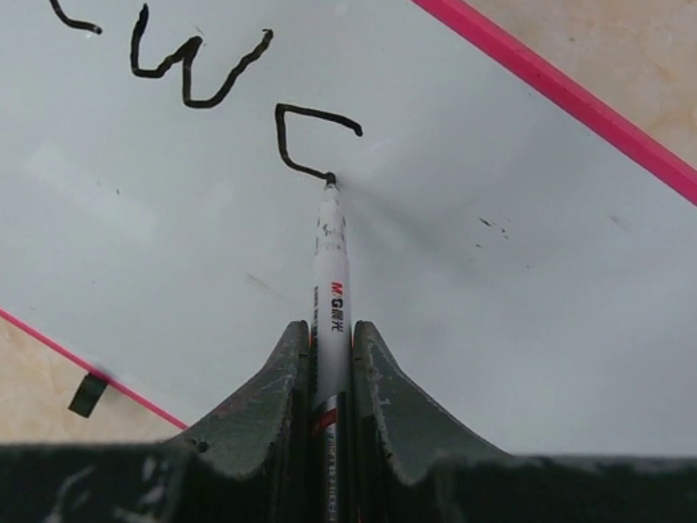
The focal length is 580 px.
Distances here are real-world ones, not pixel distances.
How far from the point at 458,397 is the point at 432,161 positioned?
4.22 inches

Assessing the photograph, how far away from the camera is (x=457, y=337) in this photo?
210 millimetres

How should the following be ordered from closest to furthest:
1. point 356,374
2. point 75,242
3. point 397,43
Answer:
1. point 356,374
2. point 397,43
3. point 75,242

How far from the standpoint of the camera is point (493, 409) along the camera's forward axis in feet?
0.749

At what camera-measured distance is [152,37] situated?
17.3 centimetres

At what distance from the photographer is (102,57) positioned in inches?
7.23

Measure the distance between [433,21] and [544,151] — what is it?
0.150 ft

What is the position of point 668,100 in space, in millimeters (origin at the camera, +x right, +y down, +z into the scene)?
(215, -108, 379)

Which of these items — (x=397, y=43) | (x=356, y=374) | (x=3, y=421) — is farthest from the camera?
(x=3, y=421)

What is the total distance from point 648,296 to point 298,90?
0.399 feet

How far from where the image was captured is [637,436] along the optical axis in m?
0.210

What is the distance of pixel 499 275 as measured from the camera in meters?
0.186

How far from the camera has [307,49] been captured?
0.159 m

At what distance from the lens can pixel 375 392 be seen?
0.092 meters

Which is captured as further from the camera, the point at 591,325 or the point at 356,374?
the point at 591,325

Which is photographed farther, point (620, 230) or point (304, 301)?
point (304, 301)

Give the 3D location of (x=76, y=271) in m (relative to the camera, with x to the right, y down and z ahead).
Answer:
(-0.127, 0.005, 0.268)

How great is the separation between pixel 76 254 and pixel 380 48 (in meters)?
0.178

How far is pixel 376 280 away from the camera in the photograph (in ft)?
0.674

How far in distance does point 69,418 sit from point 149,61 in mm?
261

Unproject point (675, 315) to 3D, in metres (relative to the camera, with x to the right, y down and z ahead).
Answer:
(0.099, 0.016, 0.173)

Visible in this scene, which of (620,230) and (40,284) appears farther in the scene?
(40,284)

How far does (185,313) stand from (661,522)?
247 millimetres
